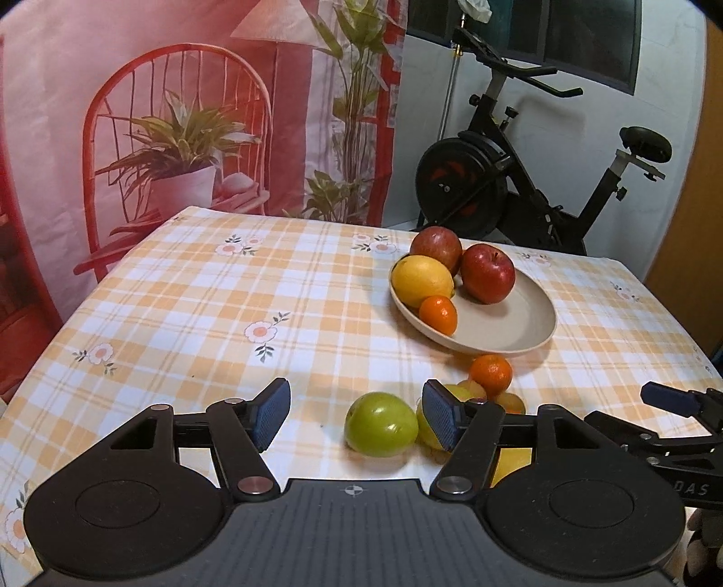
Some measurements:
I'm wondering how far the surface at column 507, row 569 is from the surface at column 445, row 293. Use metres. around 0.299 metres
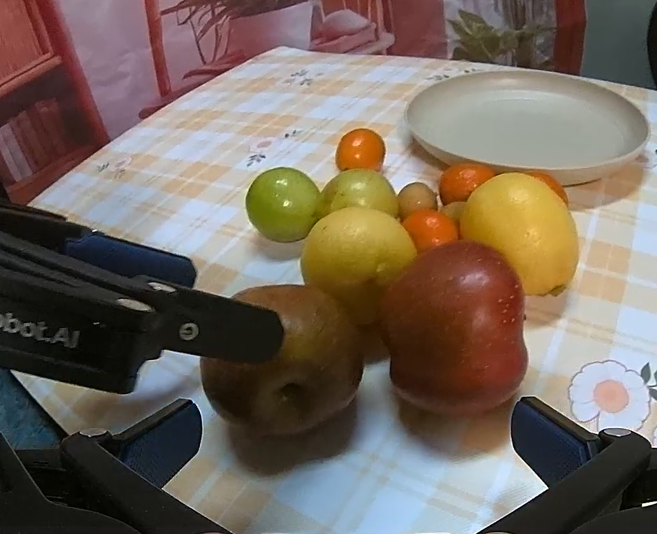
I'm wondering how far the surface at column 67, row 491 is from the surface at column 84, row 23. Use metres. around 0.754 metres
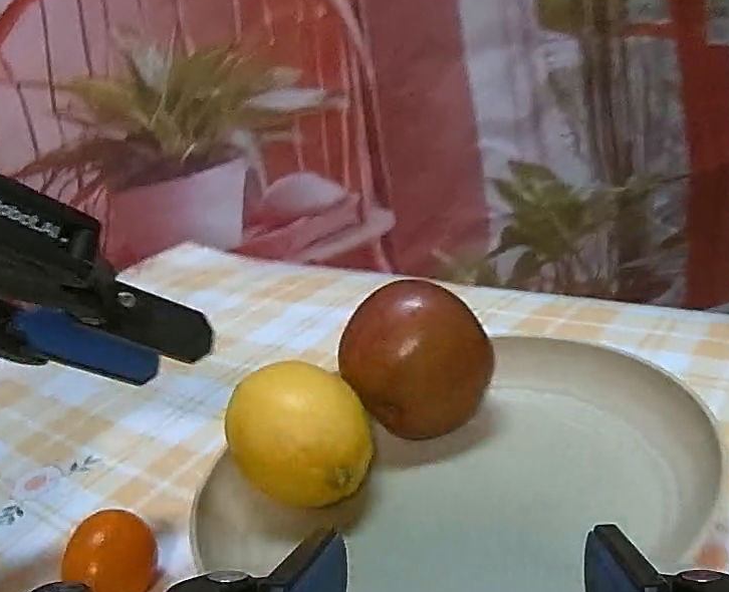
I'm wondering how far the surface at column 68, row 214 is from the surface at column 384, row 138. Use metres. around 0.610 metres
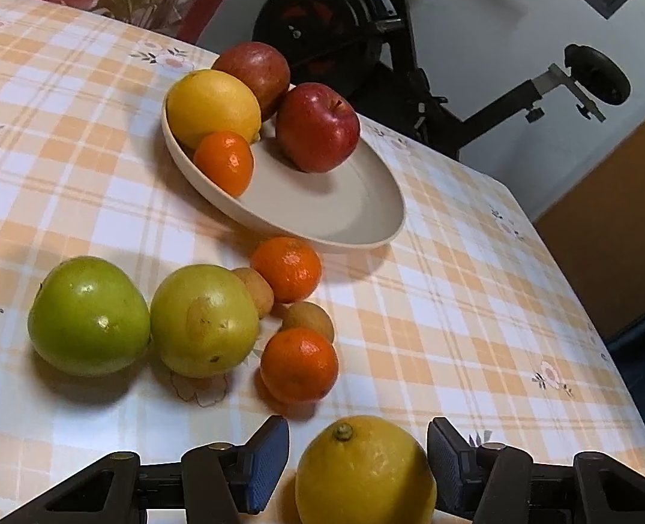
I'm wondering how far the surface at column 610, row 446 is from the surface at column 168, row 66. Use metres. around 0.543 metres
